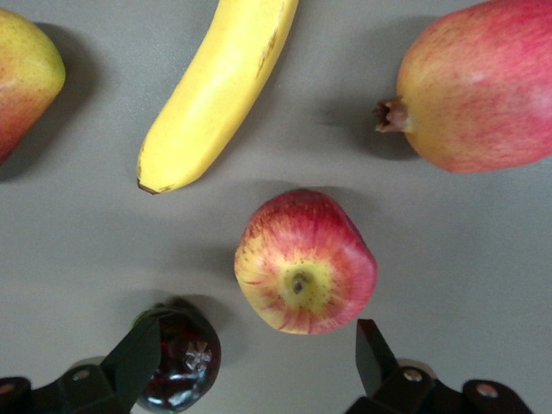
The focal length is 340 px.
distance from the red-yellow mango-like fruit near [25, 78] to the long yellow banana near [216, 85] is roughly 3.6 in
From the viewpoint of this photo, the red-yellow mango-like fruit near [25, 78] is 6.3 in away.
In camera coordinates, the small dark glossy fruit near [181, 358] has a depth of 7.5 in.
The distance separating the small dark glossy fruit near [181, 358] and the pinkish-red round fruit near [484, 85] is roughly 7.8 in.
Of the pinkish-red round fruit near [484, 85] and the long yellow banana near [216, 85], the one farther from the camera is the long yellow banana.
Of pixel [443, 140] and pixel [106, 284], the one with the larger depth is pixel [106, 284].
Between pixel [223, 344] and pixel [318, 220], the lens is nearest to pixel [318, 220].
